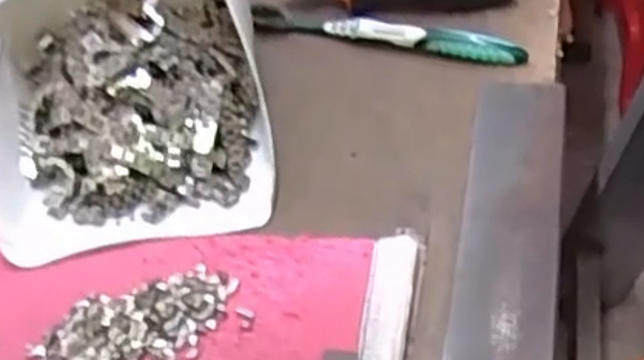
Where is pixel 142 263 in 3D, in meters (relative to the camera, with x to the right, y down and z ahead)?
(-0.092, 0.043, 0.487)

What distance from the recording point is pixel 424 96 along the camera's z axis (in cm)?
56.0

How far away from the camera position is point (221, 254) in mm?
480

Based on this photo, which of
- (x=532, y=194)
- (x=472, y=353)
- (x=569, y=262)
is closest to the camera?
(x=472, y=353)

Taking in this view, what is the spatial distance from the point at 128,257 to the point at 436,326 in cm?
16.5

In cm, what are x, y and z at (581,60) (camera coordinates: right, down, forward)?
(43.4, -19.9, 154.0)

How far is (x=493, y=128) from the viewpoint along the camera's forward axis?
0.514m

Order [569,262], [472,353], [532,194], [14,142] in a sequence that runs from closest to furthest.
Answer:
[472,353], [532,194], [14,142], [569,262]

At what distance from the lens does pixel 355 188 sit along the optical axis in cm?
51.3

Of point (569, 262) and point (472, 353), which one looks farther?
point (569, 262)

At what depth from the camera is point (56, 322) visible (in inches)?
18.40

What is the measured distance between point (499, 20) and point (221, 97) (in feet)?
0.609

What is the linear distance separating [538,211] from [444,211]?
0.161 ft

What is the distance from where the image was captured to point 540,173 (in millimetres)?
491

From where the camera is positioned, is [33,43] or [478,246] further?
[33,43]

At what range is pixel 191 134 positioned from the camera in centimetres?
51.4

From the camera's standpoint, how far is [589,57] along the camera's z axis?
60.72 inches

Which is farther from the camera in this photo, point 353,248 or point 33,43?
point 33,43

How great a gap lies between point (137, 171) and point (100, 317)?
0.089 meters

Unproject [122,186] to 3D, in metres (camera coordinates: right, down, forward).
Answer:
(-0.108, 0.004, 0.514)

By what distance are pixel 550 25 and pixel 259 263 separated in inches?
9.58

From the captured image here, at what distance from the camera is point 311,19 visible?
60.9cm

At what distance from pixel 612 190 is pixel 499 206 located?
58.9 centimetres
